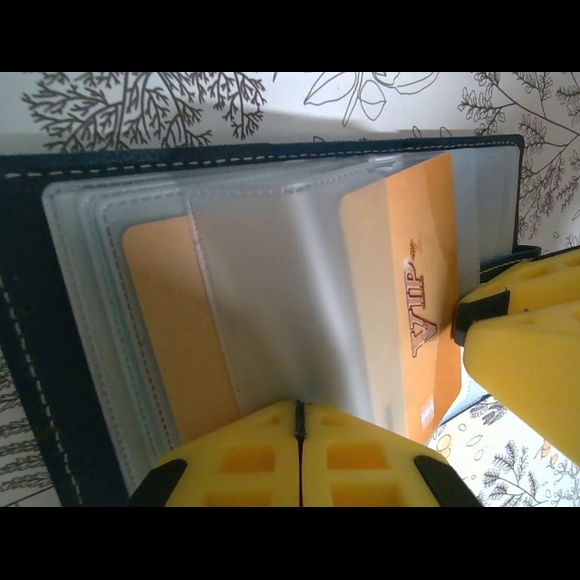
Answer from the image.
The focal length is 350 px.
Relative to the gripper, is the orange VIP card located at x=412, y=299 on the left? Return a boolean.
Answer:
False
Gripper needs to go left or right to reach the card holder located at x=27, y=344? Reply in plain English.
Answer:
For alignment with the card holder located at x=27, y=344, the direction of travel is left.
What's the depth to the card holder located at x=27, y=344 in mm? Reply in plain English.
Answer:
From the look of it, the card holder located at x=27, y=344 is 65 mm from the camera.
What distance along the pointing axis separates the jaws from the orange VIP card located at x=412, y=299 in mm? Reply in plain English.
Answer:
The forward distance from the fingertips along the approach axis to the orange VIP card located at x=412, y=299 is 17 mm.
